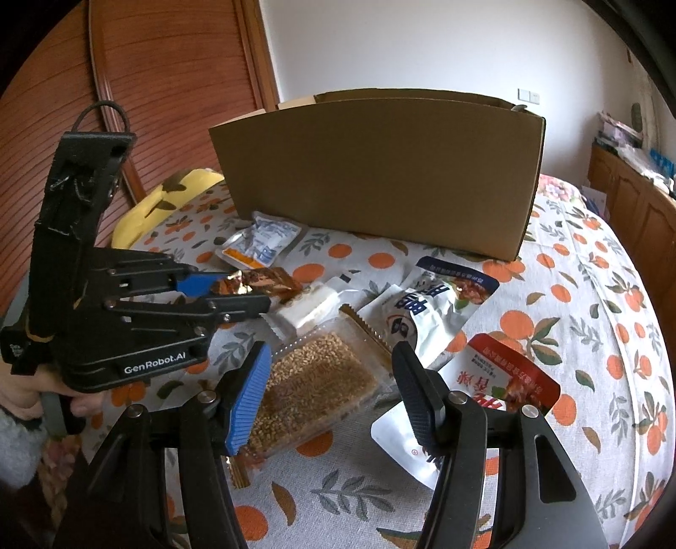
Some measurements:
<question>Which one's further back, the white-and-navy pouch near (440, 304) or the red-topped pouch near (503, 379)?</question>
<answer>white-and-navy pouch</answer>
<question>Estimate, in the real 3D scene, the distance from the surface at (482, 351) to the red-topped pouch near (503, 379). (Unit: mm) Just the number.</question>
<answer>22</answer>
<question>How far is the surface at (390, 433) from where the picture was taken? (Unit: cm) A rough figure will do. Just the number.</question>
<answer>10</answer>
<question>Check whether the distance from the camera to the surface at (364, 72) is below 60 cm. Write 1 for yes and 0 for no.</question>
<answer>0</answer>
